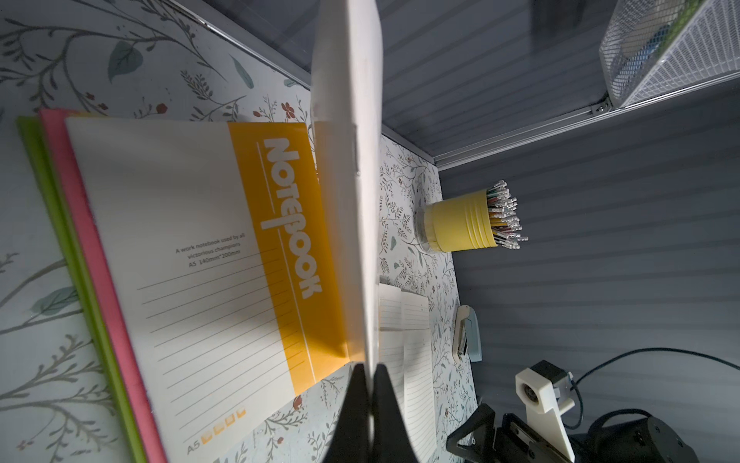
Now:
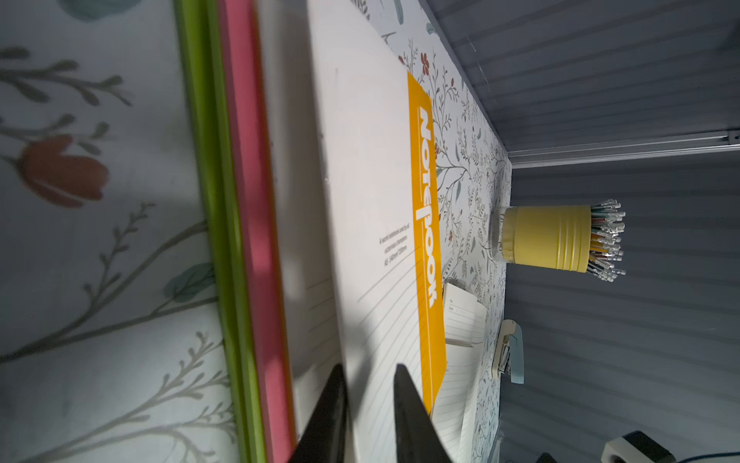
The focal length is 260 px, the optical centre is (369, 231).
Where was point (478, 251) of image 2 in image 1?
[402, 248]
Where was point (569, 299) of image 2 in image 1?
[512, 274]
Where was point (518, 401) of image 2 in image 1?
[495, 382]
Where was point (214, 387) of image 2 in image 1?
[88, 374]
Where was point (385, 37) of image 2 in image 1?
[234, 102]
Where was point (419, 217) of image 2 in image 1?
[269, 226]
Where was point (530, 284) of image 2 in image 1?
[478, 269]
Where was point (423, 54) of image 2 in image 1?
[285, 104]
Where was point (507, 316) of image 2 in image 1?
[462, 303]
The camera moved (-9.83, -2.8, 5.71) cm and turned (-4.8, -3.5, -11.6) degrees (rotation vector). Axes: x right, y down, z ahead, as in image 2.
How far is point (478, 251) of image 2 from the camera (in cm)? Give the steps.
Match in image 1: (402, 248)
Lens distortion: small
With the camera's turn undone = (402, 248) rotated by (4.8, 3.5, 11.6) degrees = (416, 234)
Shift in x = 416 - 478 = -62 px
Pixels from centre = 416 - 369 = 47 px
Depth = (focal length * move right - pixels from centre * move ahead) / shift = (260 * (-9.83) - 47 * 5.71) / (-62) = (-2555.8 - 268.37) / (-62) = -2824.17 / (-62) = 45.6 cm
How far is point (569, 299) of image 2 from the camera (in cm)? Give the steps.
Match in image 1: (512, 274)
Lens distortion: small
With the camera's turn undone = (512, 274) rotated by (4.8, 3.5, 11.6) degrees = (521, 283)
Shift in x = 521 - 569 = -48 px
Pixels from centre = 521 - 369 = 152 px
Depth = (focal length * move right - pixels from centre * move ahead) / shift = (260 * (-9.83) - 152 * 5.71) / (-48) = (-2555.8 - 867.92) / (-48) = -3423.72 / (-48) = 71.3 cm
